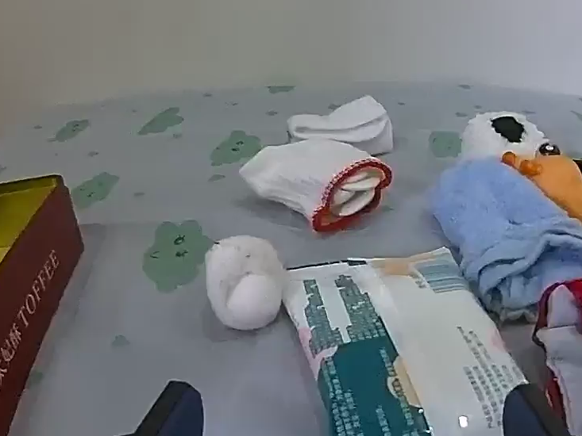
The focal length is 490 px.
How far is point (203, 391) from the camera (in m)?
0.201
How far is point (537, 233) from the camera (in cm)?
24.0
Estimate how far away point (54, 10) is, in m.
0.505
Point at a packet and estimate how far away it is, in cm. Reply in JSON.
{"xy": [414, 372], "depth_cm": 17.7}
